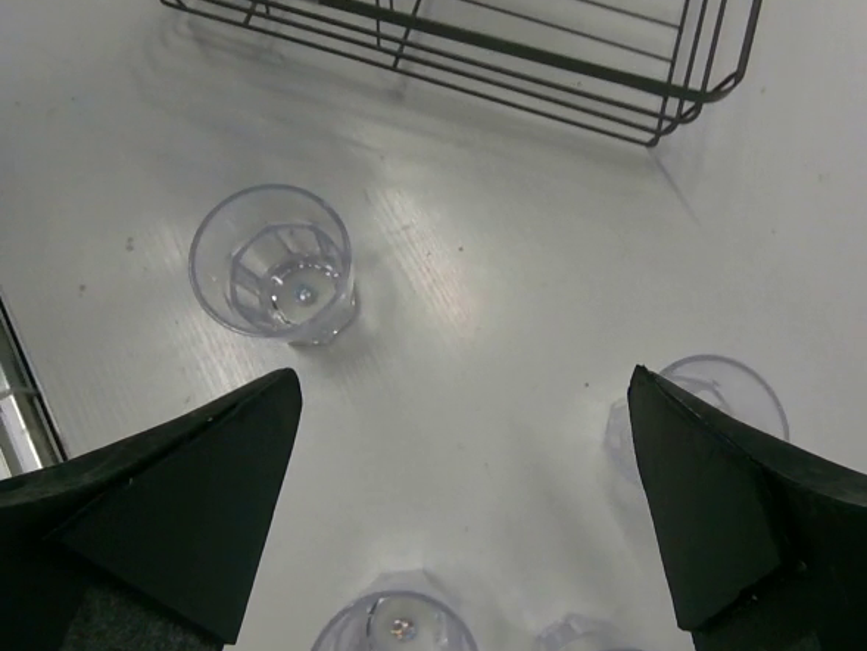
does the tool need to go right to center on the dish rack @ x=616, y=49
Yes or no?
yes
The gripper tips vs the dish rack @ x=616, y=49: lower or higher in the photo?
lower
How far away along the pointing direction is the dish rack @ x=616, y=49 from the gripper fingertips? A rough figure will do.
14 in
